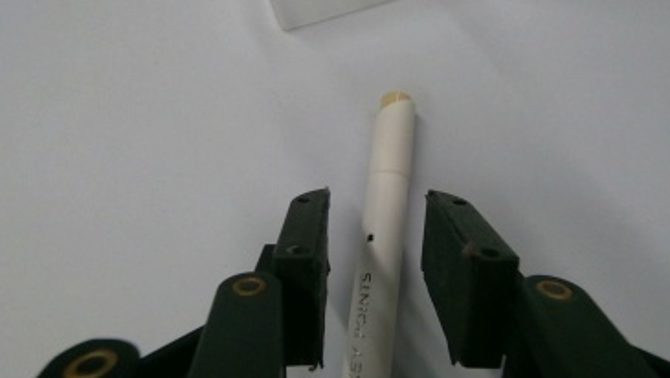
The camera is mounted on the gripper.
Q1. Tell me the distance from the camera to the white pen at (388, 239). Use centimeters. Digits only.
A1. 11.6

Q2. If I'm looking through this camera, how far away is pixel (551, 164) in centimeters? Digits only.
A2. 12.6

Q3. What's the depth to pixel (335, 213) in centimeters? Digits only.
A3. 12.8

